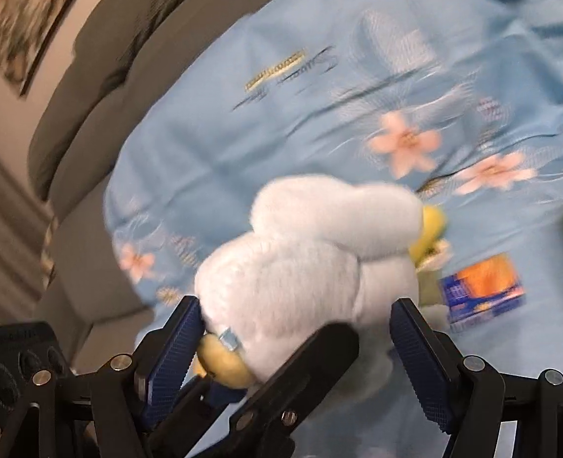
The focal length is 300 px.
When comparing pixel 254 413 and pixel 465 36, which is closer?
pixel 254 413

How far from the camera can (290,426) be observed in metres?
0.076

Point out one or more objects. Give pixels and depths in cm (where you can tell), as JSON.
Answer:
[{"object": "orange-blue packet", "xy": [483, 284], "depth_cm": 21.8}, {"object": "duck", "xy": [315, 259]}]

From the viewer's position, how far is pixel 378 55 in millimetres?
318

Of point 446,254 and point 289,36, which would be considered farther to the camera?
point 289,36

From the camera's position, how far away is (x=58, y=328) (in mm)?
875

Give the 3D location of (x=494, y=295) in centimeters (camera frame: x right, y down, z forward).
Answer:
(17.7, 5.7, 20.5)

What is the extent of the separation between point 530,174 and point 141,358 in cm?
41.0

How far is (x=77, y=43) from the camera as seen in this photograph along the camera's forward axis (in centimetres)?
63.5

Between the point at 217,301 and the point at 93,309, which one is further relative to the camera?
the point at 93,309

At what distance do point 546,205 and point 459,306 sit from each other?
0.162 m

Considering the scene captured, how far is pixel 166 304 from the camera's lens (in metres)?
0.647

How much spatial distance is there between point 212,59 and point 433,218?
403mm

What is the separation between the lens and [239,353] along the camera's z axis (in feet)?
0.370

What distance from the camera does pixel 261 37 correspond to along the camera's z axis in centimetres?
37.9

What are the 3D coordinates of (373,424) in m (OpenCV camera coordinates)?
(0.078, 0.174, 0.221)

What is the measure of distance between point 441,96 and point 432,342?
12.98 inches

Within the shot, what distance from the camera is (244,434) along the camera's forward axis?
68 millimetres
